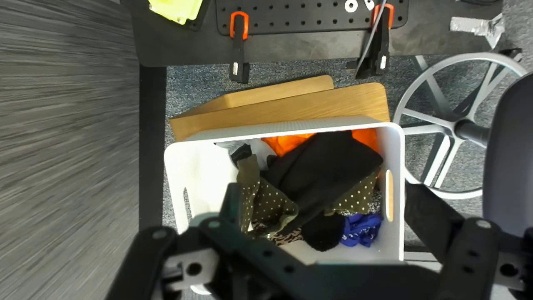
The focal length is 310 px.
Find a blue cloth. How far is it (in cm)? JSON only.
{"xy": [361, 224], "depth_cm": 62.3}
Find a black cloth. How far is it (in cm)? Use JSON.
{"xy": [332, 161], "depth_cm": 54.4}
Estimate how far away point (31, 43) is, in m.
0.571
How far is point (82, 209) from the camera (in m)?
0.783
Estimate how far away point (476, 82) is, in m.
1.278
